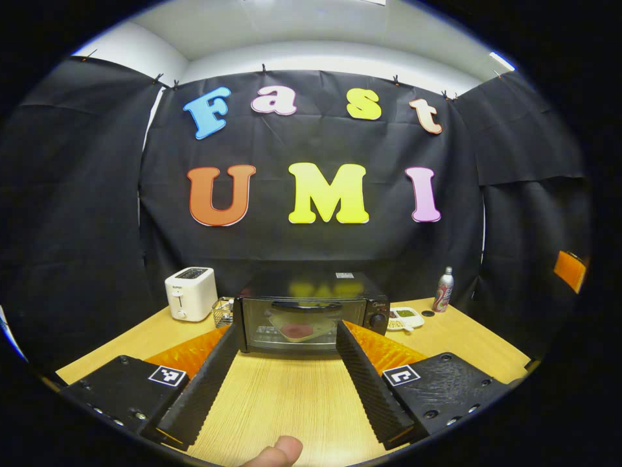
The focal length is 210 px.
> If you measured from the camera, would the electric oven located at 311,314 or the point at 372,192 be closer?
The electric oven located at 311,314
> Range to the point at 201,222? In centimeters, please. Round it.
~77 centimeters
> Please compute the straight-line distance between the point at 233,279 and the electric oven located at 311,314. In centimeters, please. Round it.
~51 centimeters
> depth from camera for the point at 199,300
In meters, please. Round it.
~0.51 meters
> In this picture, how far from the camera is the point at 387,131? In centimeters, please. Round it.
~88 centimeters
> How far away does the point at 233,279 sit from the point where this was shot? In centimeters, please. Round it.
~78 centimeters
